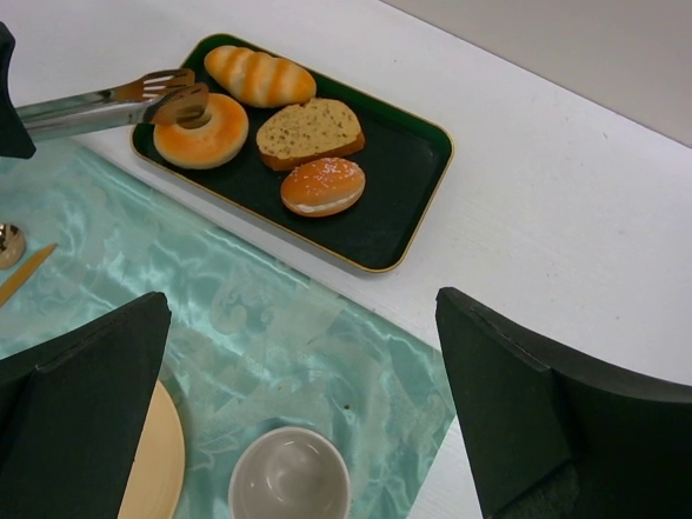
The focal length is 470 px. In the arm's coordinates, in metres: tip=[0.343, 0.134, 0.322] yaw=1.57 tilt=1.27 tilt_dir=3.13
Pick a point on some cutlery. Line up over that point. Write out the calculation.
Cutlery: pixel (24, 272)
Where the gripper would land: (305, 388)
Offset right in the picture ≈ -0.277 m
Offset up in the picture ≈ 0.111 m
Picture right, in the arm's axes = (cos(yaw), sin(yaw)) = (cos(1.57), sin(1.57)) = (0.001, 1.000)
Picture up, in the arm's axes = (-sin(yaw), cos(yaw)) = (-1.000, 0.001)
Move = offset right × picture right + offset up × picture up = -0.277 × (0.001, 1.000) + 0.111 × (-1.000, 0.001) = (-0.111, -0.277) m
Goal = tip + move = (0.343, 0.134) + (-0.111, -0.277) = (0.232, -0.143) m
Length of the move = √((-0.111)² + (-0.277)²) = 0.298 m
Lined up to begin with (within 0.02 m)? 0.298 ≥ 0.02, so no
